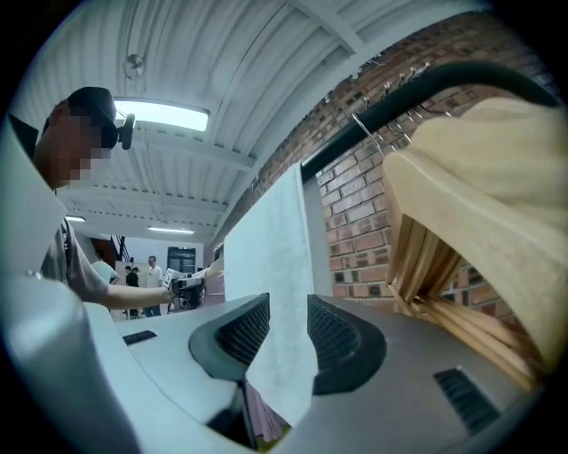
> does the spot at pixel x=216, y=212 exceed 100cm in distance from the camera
Yes
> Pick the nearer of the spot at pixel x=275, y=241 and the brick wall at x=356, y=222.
The spot at pixel x=275, y=241
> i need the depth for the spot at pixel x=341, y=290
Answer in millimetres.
523mm
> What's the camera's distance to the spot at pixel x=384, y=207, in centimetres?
42.1cm
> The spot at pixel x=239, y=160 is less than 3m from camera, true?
Yes
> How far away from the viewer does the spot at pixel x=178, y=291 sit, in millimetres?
360mm
